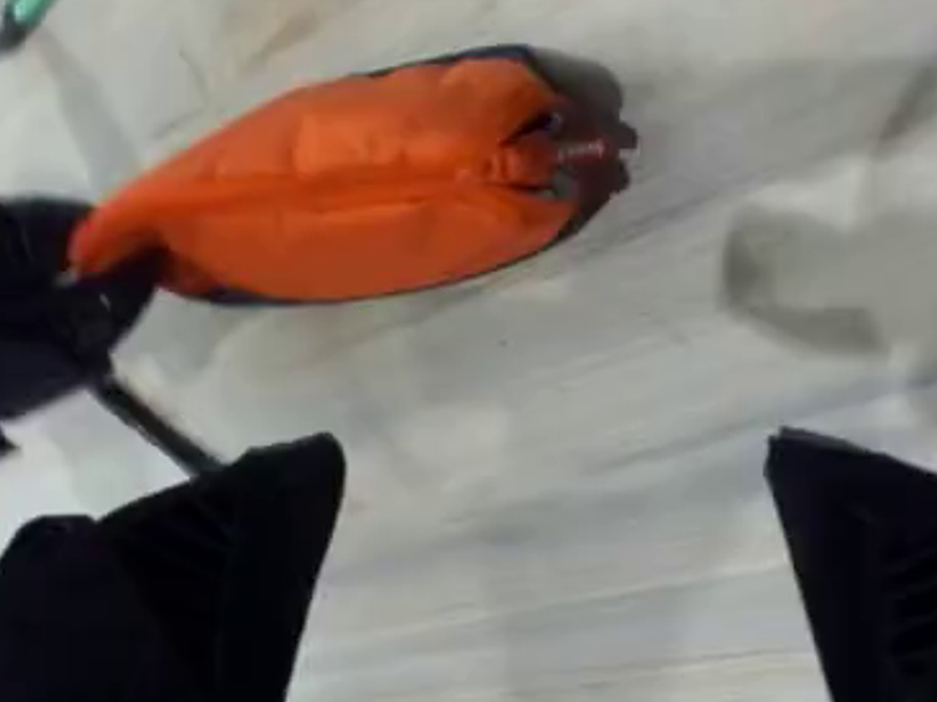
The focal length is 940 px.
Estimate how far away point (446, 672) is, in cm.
48.1
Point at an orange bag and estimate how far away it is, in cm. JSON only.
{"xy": [416, 172], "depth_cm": 32.0}
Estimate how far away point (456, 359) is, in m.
0.426
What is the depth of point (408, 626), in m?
0.485
